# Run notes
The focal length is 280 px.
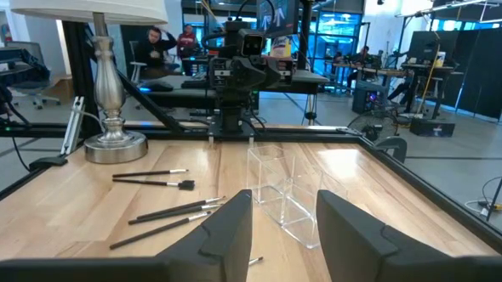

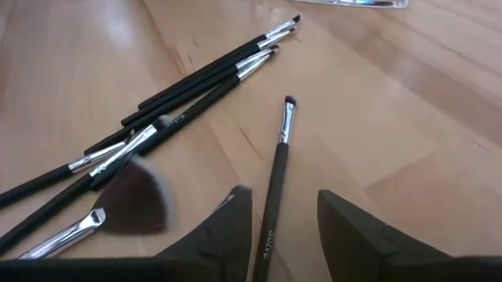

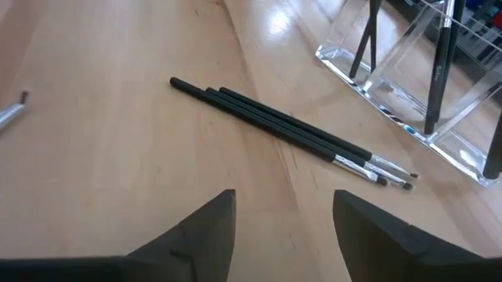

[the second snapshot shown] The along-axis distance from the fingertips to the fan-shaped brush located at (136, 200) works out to 0.7 in.
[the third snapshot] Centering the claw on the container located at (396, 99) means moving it 4.6 in to the right and 0.5 in up.
